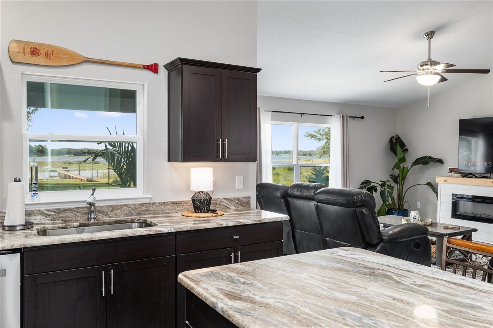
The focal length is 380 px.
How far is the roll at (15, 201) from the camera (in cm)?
259.1
